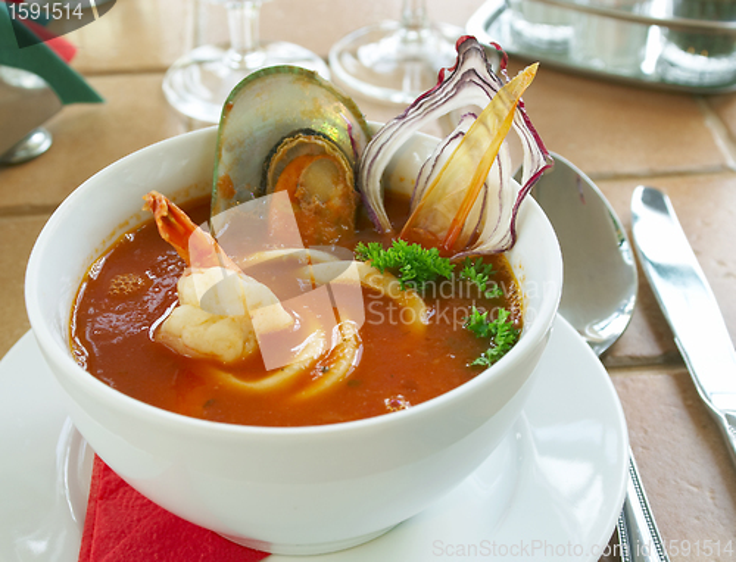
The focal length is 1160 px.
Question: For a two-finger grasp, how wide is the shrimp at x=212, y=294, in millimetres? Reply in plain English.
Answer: To fit around the shrimp at x=212, y=294, the fingers should spread 29 millimetres.

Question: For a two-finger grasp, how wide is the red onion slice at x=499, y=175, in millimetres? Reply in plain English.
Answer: To fit around the red onion slice at x=499, y=175, the fingers should spread 53 millimetres.

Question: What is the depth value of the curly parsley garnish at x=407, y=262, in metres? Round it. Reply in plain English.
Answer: Looking through the camera, the curly parsley garnish at x=407, y=262 is about 0.33 metres away.

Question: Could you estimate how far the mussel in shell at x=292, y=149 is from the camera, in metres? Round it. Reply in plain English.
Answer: The mussel in shell at x=292, y=149 appears at a camera distance of 0.36 metres.

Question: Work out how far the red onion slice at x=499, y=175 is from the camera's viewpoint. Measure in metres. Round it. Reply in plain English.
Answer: The camera sees the red onion slice at x=499, y=175 at a depth of 0.33 metres.

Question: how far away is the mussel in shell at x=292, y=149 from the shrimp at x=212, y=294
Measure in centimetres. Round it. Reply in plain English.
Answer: The straight-line distance between the shrimp at x=212, y=294 and the mussel in shell at x=292, y=149 is 7 centimetres.

